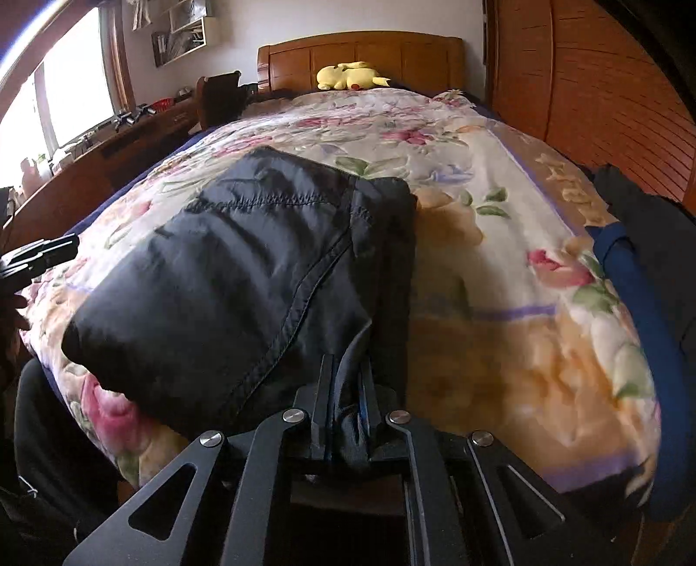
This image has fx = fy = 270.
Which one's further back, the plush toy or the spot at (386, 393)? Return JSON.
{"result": "plush toy"}
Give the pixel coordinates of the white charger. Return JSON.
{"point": null}
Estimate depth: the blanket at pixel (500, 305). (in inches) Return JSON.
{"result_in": 7.3}
